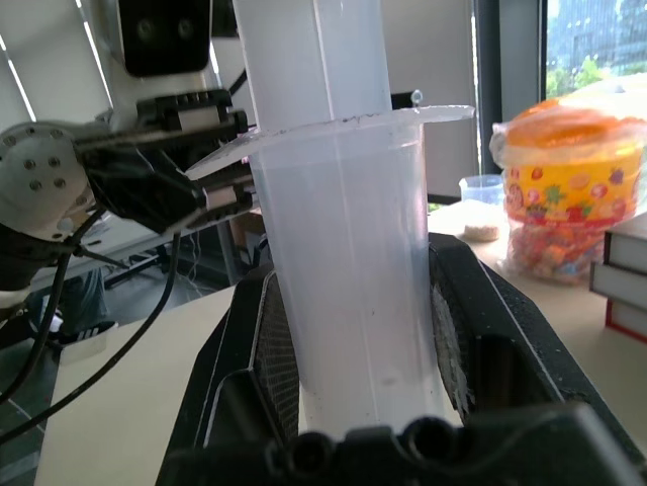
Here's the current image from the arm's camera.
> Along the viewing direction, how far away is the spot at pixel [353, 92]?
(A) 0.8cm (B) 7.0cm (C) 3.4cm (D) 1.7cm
(B) 7.0cm
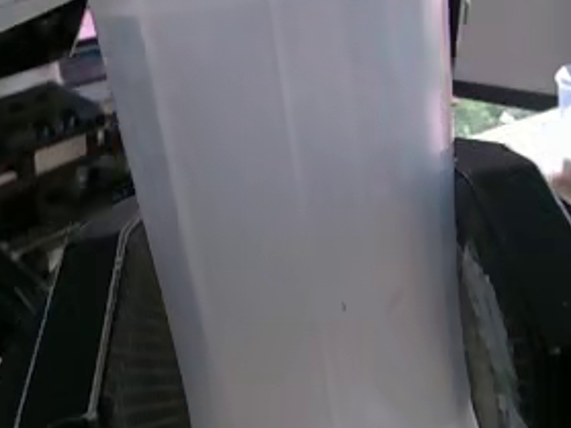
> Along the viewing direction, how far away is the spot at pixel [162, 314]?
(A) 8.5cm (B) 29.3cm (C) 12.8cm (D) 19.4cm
(A) 8.5cm
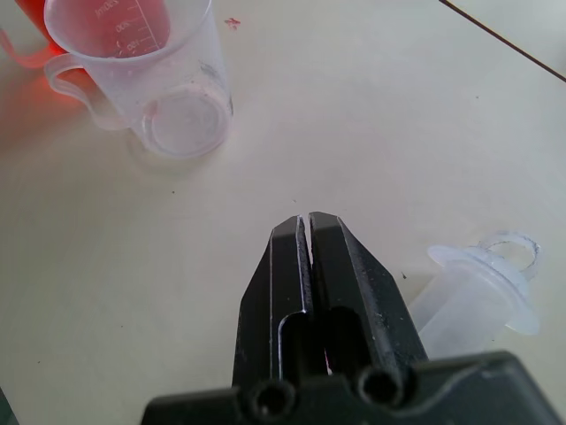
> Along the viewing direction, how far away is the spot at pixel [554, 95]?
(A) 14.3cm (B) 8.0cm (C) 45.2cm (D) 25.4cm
(D) 25.4cm
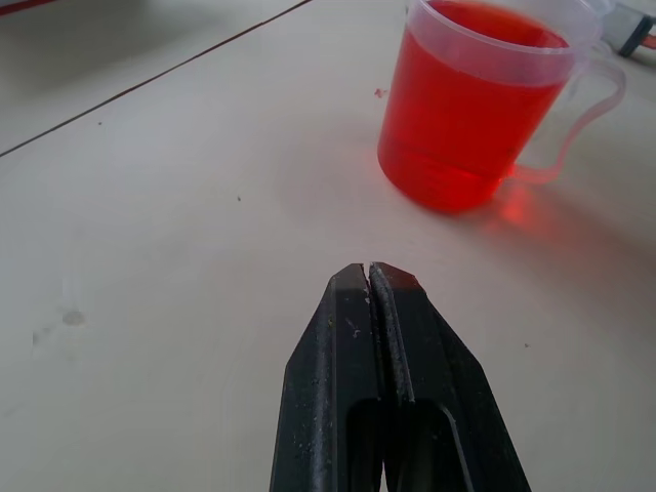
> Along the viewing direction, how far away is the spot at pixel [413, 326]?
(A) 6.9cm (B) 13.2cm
(A) 6.9cm
